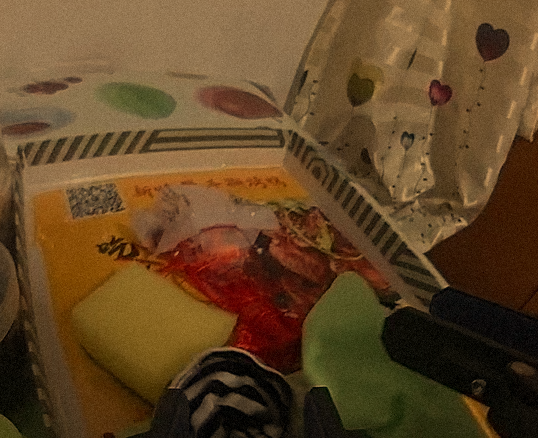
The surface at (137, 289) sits 17.5cm from the camera.
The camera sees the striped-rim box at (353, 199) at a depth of 30.8cm.
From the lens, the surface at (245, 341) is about 18.2cm away.
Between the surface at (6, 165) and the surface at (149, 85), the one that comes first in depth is the surface at (6, 165).
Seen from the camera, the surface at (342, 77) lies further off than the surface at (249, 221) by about 41.4cm.
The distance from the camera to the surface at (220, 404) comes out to 12.5cm.
